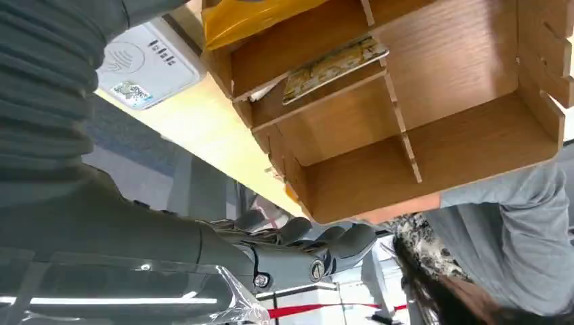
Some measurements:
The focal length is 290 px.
Input: Work out how far point (308,181) is from the camera's viewpoint.
(a) 275 mm
(b) 130 mm
Output: (a)
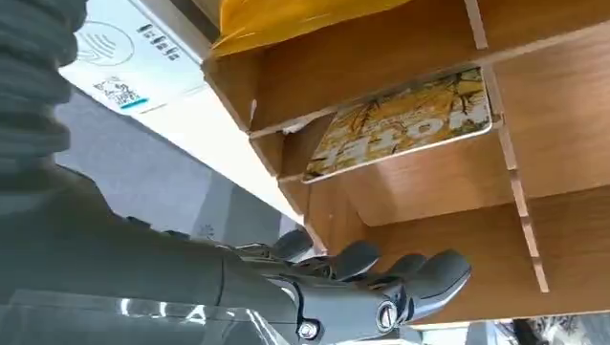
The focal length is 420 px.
Input: Work out how far point (416,36) is from the camera's viewpoint.
(a) 148 mm
(b) 71 mm
(c) 305 mm
Output: (a)
